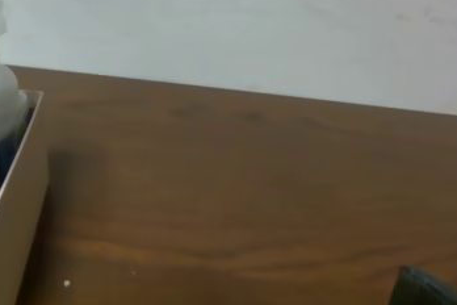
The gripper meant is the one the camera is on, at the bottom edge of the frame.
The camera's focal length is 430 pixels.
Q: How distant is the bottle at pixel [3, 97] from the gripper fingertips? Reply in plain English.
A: Distance from the claw tips to the bottle at pixel [3, 97] is estimated at 0.229 metres.
